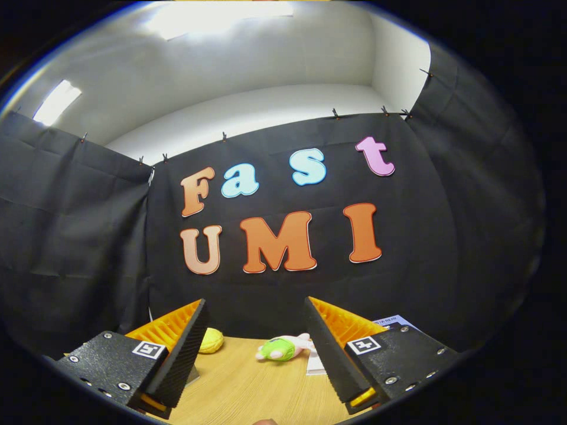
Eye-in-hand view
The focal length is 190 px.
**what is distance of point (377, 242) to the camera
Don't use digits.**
eighty-three centimetres

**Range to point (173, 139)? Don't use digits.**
one hundred seventy centimetres

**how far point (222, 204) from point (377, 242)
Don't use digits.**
eighty-five centimetres

